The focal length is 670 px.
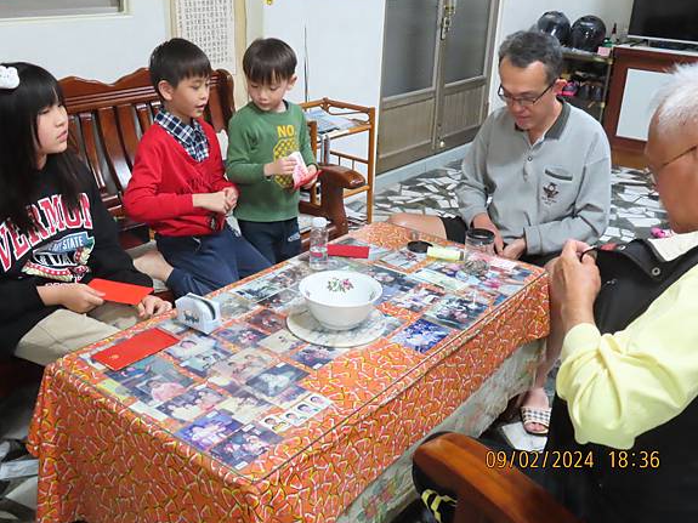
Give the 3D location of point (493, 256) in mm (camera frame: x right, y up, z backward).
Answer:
(433, 15, -2008)

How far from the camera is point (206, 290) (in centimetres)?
215

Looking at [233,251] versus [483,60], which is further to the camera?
[483,60]

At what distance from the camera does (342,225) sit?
272cm

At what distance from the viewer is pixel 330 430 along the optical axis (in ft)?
3.95

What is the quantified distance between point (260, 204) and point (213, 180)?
20 centimetres

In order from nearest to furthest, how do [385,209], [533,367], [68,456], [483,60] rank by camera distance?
[68,456] < [533,367] < [385,209] < [483,60]

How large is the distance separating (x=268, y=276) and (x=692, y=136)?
1.11m

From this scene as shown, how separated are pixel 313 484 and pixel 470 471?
0.28 m

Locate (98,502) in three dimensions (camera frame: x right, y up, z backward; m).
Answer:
(-0.52, -0.50, -1.38)

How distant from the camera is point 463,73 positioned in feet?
17.0

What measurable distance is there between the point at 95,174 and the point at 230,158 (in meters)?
0.50

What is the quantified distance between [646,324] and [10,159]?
158 cm

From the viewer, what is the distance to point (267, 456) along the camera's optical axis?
3.67 ft

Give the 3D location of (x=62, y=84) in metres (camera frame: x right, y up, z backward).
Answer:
(-0.98, 0.61, -2.29)

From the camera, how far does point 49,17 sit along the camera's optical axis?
240 cm

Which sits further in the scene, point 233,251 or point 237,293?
point 233,251

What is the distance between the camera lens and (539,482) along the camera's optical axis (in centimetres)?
131

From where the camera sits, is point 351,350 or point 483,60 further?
point 483,60

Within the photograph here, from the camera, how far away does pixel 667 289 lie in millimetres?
1012

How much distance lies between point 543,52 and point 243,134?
1039mm

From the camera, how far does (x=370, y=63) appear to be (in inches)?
159

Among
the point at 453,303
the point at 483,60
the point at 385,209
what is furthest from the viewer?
the point at 483,60
